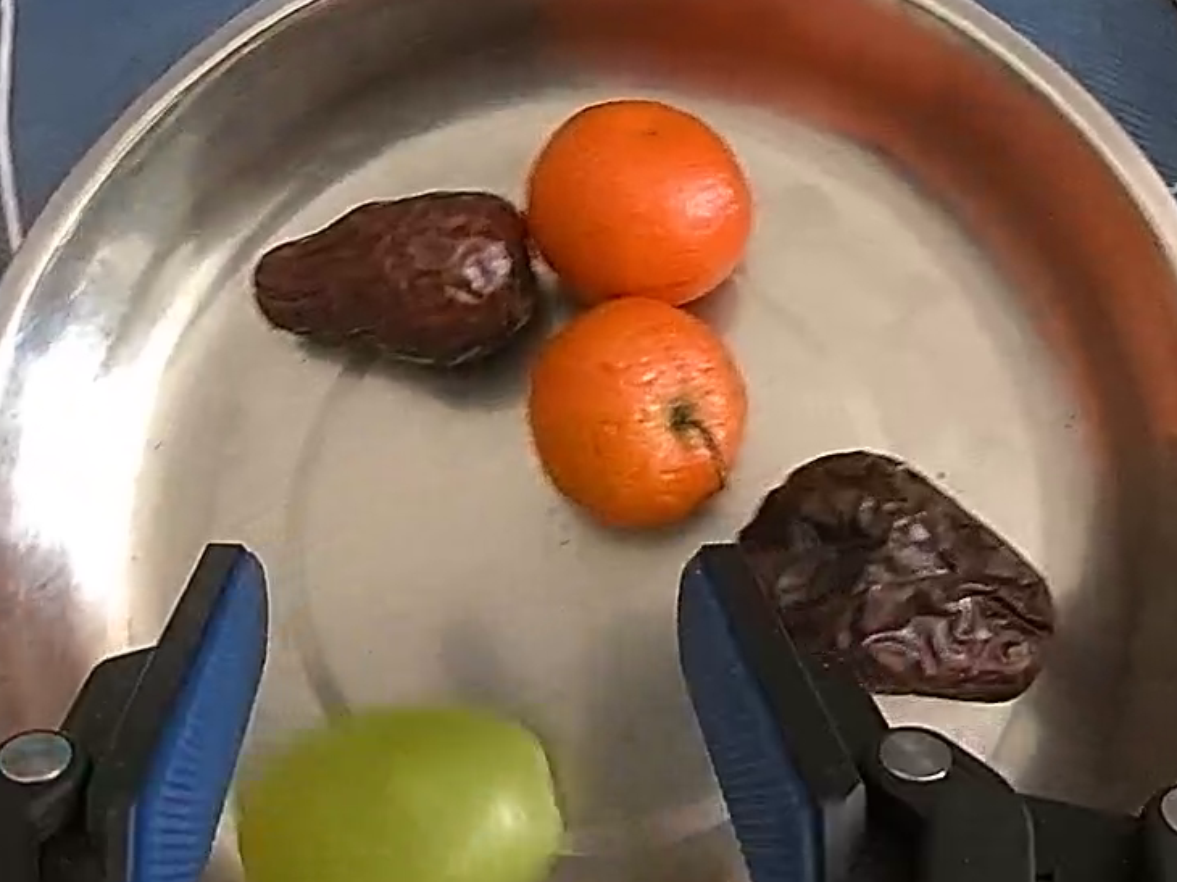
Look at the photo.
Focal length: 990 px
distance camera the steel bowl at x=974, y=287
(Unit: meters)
Roughly 0.165 meters.

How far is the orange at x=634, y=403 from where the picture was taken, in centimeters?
Close to 14.9 centimeters.

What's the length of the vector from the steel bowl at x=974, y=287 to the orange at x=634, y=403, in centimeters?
They're about 7.3 centimeters apart.

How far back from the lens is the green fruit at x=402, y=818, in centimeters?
12.3 centimeters, roughly.

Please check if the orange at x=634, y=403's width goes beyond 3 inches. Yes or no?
No.

